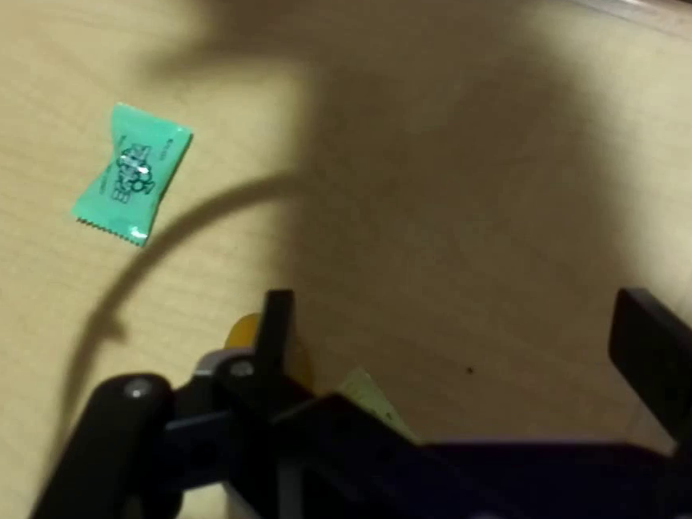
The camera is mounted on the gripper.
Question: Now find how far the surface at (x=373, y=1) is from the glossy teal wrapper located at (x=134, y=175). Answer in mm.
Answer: Roughly 137 millimeters

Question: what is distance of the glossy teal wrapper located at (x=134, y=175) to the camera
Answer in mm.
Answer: Roughly 262 millimeters

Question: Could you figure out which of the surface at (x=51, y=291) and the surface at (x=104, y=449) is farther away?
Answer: The surface at (x=51, y=291)

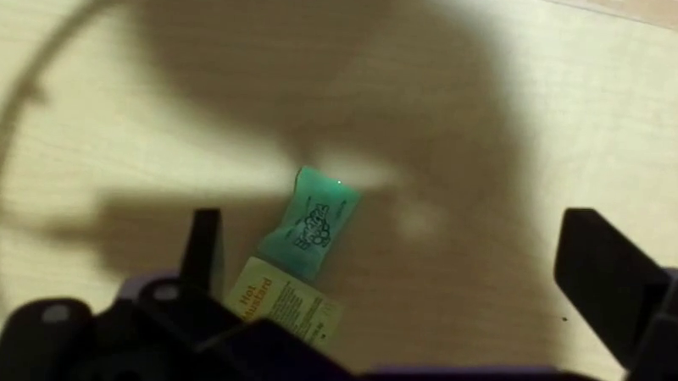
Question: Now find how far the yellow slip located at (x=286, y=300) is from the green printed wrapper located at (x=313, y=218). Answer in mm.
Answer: Roughly 46 millimeters

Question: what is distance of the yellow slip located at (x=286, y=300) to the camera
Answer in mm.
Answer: Roughly 333 millimeters

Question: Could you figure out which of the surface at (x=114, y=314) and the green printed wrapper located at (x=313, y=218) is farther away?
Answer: The green printed wrapper located at (x=313, y=218)

